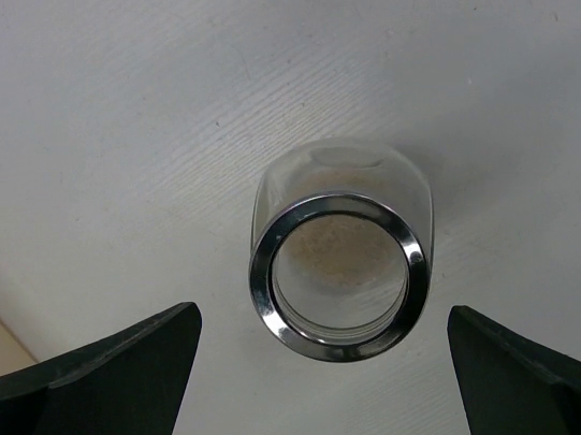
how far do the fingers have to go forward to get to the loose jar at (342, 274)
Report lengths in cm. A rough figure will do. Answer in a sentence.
Looking down the gripper's axis, the fingertips are behind the loose jar at (342, 274) by 8 centimetres.
